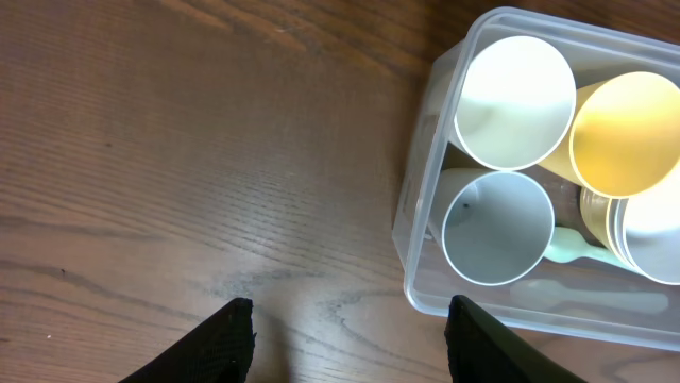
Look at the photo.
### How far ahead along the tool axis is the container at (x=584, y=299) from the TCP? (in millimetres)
191 millimetres.

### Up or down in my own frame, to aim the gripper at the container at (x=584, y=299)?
Down.

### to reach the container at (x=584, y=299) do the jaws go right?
Yep.

